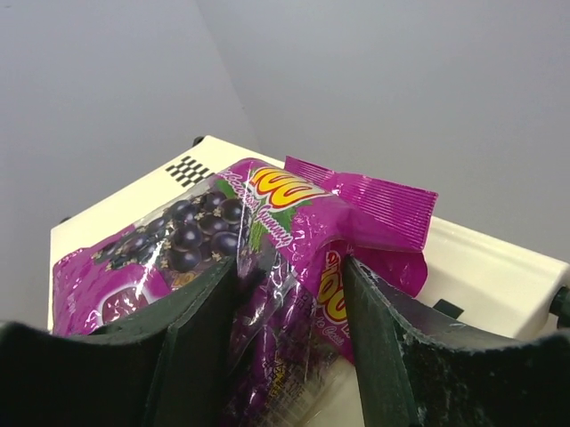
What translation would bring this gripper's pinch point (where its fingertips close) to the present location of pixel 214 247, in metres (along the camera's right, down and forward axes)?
(-0.032, -0.006, 0.002)

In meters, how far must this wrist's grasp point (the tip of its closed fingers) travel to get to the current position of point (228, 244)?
0.03

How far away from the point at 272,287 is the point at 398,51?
0.33m

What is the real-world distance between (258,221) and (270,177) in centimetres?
2.9

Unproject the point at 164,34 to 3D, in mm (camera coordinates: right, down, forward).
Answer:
(-232, -336, 630)

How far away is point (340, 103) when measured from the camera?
490 mm

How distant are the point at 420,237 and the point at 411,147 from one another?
0.995 feet

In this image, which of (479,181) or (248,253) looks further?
(479,181)

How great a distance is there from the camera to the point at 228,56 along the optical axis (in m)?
0.67

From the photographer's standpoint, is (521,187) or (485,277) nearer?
(485,277)

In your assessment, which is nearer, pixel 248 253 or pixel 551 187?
pixel 248 253

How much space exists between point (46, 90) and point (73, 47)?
0.271 feet

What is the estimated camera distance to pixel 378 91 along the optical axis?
1.372ft

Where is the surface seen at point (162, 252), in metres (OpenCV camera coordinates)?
(-0.058, 0.015, 0.155)

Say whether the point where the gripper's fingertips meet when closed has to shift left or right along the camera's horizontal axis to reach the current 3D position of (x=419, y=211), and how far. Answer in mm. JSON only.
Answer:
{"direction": "right", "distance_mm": 58}

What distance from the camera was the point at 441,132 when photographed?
375 millimetres

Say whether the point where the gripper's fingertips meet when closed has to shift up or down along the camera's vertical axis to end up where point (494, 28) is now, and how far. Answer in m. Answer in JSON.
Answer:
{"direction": "up", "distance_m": 0.169}

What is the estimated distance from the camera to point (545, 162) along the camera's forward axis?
30.3 centimetres

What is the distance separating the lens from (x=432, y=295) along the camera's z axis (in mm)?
168

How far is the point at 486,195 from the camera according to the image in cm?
37.5

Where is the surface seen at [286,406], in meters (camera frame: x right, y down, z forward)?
(-0.002, 0.068, 0.125)

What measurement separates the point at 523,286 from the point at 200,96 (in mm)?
678

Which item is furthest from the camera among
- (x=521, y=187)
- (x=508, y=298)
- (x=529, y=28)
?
(x=521, y=187)

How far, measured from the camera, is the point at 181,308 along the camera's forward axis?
87 millimetres

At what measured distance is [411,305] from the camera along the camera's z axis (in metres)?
0.09

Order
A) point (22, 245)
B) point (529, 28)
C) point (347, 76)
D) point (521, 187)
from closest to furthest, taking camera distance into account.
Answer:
point (529, 28), point (521, 187), point (347, 76), point (22, 245)
